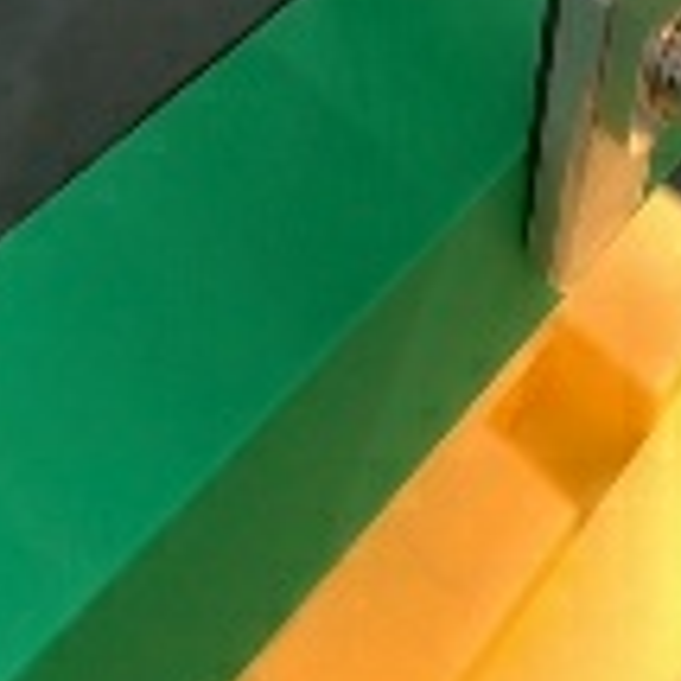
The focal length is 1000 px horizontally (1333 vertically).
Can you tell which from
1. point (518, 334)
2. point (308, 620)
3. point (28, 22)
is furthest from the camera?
point (28, 22)

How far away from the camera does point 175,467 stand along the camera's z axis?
105mm

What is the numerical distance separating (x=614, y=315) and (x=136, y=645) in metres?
0.174

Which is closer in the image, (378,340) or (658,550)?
(378,340)

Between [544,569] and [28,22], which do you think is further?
[28,22]

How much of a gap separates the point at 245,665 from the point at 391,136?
2.12 inches

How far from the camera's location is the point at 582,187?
0.392 feet

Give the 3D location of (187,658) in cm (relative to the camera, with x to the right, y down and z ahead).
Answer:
(-1.7, 2.8, 11.7)

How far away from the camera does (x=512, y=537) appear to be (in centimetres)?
22.3

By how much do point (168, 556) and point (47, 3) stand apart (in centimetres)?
28.5

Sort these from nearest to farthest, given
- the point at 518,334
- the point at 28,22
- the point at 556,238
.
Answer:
the point at 556,238
the point at 518,334
the point at 28,22

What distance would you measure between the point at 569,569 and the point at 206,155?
136mm

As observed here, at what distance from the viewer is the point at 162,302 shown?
0.115 m

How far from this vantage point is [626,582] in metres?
0.226

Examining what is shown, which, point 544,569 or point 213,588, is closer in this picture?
point 213,588

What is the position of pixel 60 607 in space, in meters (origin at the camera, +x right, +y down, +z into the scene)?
(-0.027, 0.019, 0.098)

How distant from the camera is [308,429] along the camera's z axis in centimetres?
11.5

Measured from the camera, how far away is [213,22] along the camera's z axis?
1.267 feet

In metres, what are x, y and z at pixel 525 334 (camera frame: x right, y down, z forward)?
(0.028, -0.001, 0.149)

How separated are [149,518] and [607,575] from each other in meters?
0.152

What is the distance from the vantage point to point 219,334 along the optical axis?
0.113 metres

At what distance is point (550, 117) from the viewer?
4.63 inches

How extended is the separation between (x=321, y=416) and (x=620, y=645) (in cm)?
12.9
